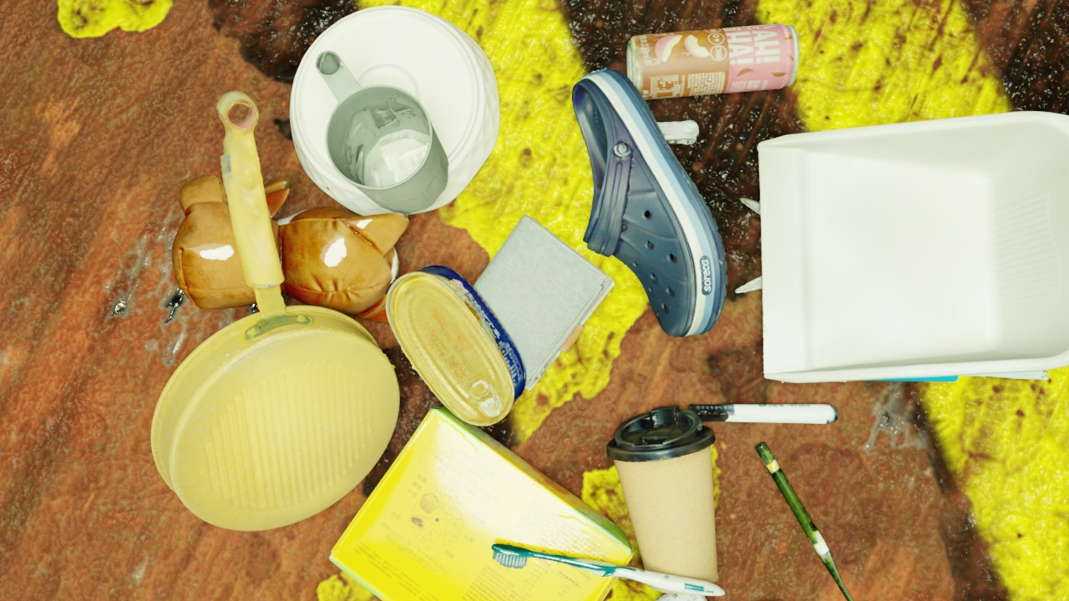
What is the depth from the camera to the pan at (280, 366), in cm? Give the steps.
Edges: (256, 106), (178, 497)
True size across the view ≈ 31.3 cm
Size in the image = √((256 - 178)² + (497 - 106)²) = 399 px
Focal length ≈ 770 px
Distance from the camera = focal length · true size / size in the image = 770 · 31.3 / 399 = 60.4 cm
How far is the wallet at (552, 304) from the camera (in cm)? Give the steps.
Edges: (611, 278), (525, 389)
True size across the view ≈ 12.7 cm
Size in the image = √((611 - 525)² + (389 - 278)²) = 140 px
Distance from the camera = focal length · true size / size in the image = 770 · 12.7 / 140 = 69.8 cm
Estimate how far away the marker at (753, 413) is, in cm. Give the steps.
Edges: (697, 413), (837, 413)
True size across the view ≈ 12.5 cm
Size in the image = 837 - 697 = 140 px
Distance from the camera = focal length · true size / size in the image = 770 · 12.5 / 140 = 68.8 cm
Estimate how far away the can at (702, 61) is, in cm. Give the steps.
Edges: (627, 68), (798, 55)
True size across the view ≈ 15.8 cm
Size in the image = √((798 - 627)² + (68 - 55)²) = 171 px
Distance from the camera = focal length · true size / size in the image = 770 · 15.8 / 171 = 71.1 cm
